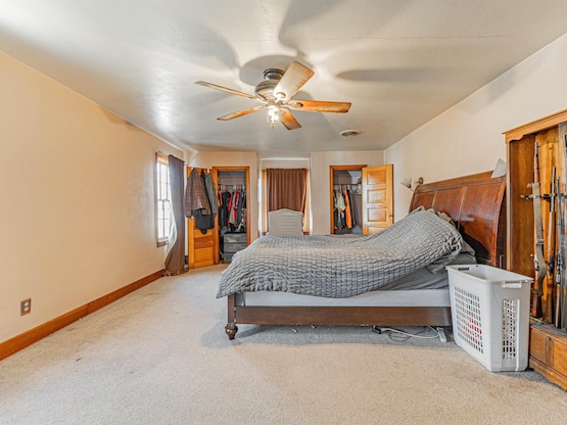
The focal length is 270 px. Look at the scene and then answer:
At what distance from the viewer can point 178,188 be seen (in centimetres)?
466

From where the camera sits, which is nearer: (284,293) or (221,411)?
(221,411)

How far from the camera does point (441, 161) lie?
124 inches

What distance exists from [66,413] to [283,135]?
143 inches

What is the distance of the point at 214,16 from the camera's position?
1.58 m

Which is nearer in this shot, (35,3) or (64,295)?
(35,3)

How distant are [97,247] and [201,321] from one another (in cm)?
141

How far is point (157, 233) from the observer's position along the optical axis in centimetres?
423

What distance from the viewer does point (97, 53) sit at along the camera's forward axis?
1.96 meters

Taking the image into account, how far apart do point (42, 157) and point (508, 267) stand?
363cm

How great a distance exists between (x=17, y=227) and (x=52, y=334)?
92cm

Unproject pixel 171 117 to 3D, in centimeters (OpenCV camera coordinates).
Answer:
(-134, -114, 332)

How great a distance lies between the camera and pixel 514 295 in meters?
1.58

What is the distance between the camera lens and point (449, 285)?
79.3 inches

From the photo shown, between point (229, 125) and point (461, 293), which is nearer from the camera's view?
point (461, 293)

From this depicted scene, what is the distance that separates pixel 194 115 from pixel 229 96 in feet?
2.51

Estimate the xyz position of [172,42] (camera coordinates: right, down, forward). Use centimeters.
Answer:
(-73, -112, 182)

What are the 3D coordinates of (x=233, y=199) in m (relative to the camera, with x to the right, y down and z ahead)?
(-1.01, -0.26, 5.61)

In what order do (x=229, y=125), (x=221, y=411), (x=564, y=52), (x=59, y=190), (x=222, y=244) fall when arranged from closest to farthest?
1. (x=221, y=411)
2. (x=564, y=52)
3. (x=59, y=190)
4. (x=229, y=125)
5. (x=222, y=244)

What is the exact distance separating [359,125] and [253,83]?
1794 mm

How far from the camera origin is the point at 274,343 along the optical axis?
6.70 ft

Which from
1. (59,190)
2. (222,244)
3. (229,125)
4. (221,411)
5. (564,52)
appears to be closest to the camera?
(221,411)

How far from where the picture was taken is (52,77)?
2.34m
